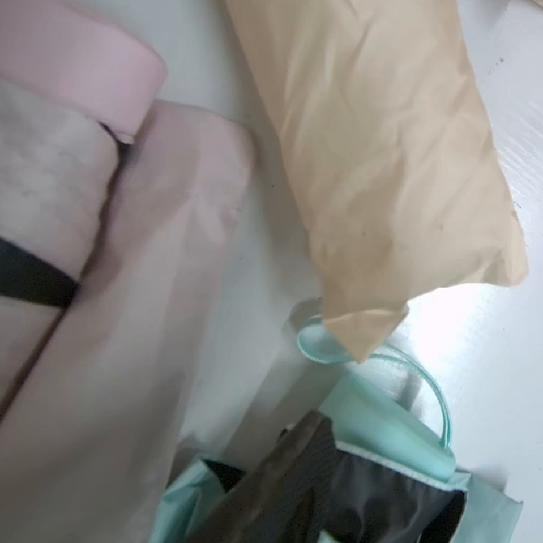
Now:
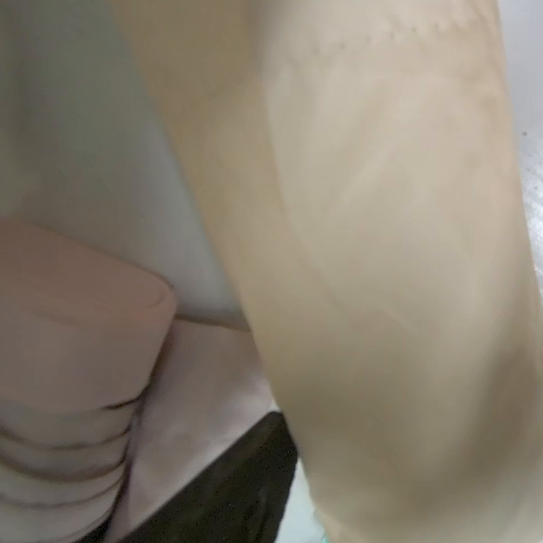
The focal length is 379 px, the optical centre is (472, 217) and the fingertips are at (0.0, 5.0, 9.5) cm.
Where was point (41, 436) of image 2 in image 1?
[47, 132]
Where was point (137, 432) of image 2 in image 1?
[118, 190]
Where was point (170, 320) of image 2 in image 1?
[155, 96]
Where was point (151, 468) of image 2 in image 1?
[125, 229]
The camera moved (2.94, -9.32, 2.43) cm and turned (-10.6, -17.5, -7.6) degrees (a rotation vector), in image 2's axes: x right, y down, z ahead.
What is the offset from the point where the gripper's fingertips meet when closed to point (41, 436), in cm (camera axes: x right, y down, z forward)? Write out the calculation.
Same point in image 1: (47, 132)
Lens distortion: small
Without the rotation = (47, 132) rotated by (10.6, 17.5, 7.6) degrees = (245, 43)
Shift in y = 43 - 436 = -393 px
Pixels from centre = 43 - 217 = -174 px
Depth = (focal length * move down - pixels from centre * move ahead) / shift = (379 * (-9.32) - (-174) * 2.43) / (-393) = (-3532.28 - (-422.82)) / (-393) = -3109.46 / (-393) = 7.9 cm
Right of the camera: about -9.0 cm
Down from the camera: about 4.3 cm
From the fingertips = (right, down, depth) - fingertips = (-9.0, 4.3, 7.9) - (0.0, 5.0, 9.5) = (-9.0, -0.7, -1.6) cm
Would the fingertips close on that exact spot? no
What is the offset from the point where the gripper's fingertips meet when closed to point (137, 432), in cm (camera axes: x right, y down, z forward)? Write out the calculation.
Same point in image 1: (118, 190)
Lens distortion: small
Without the rotation = (118, 190) rotated by (10.6, 17.5, 7.6) degrees = (292, 97)
Shift in y = 97 - 432 = -335 px
Pixels from centre = 97 - 217 = -120 px
Depth = (focal length * move down - pixels from centre * move ahead) / shift = (379 * (-9.32) - (-120) * 2.43) / (-335) = (-3532.28 - (-291.6)) / (-335) = -3240.68 / (-335) = 9.7 cm
Right of the camera: about -8.6 cm
Down from the camera: about 5.2 cm
From the fingertips = (right, down, depth) - fingertips = (-8.6, 5.2, 9.7) - (0.0, 5.0, 9.5) = (-8.6, 0.2, 0.2) cm
Would the fingertips close on that exact spot? no
